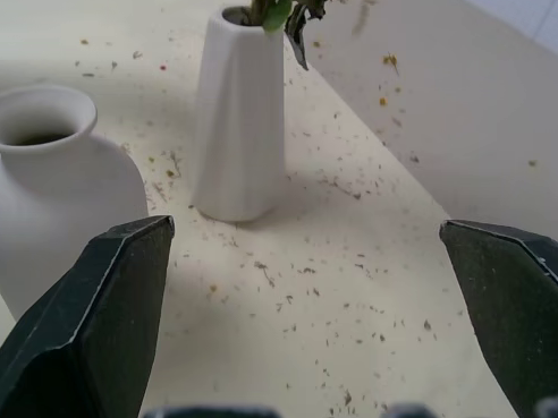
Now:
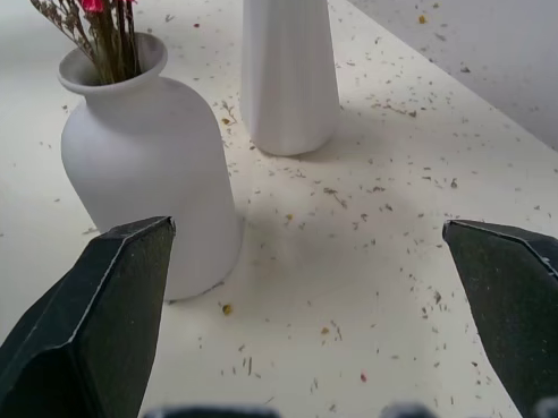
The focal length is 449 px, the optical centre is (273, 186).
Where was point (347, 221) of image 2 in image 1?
[272, 300]
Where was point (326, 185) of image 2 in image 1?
[257, 258]
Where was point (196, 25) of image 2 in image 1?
[163, 68]
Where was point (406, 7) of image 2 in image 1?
[370, 86]
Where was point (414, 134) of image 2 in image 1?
[355, 217]
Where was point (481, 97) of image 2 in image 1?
[425, 189]
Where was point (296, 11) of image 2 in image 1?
[250, 87]
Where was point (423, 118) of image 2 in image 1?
[366, 201]
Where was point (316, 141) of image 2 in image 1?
[256, 211]
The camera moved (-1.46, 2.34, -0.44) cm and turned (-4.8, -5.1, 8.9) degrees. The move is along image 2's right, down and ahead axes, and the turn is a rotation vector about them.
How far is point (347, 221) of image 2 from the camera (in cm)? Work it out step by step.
Same point in image 1: (272, 300)
Lens distortion: small
Corrected for the turn = (272, 300) rotated by (4.8, 5.1, -8.9) degrees = (326, 257)
Shift in y = 257 − 221 = 36 px
Pixels from centre = 257 − 186 = 71 px
Depth = (focal length × move down − pixels from centre × move ahead) ÷ shift = (449 × 2.34 − 71 × (-0.44)) ÷ 36 = (1050.66 − (-31.24)) ÷ 36 = 1081.9 ÷ 36 = 30.1 cm
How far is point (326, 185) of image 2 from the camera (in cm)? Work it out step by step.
Same point in image 1: (257, 258)
Lens distortion: small
Corrected for the turn = (257, 258) rotated by (4.8, 5.1, -8.9) degrees = (305, 219)
Shift in y = 219 − 185 = 34 px
Pixels from centre = 219 − 186 = 33 px
Depth = (focal length × move down − pixels from centre × move ahead) ÷ shift = (449 × 2.34 − 33 × (-0.44)) ÷ 34 = (1050.66 − (-14.52)) ÷ 34 = 1065.18 ÷ 34 = 31.3 cm
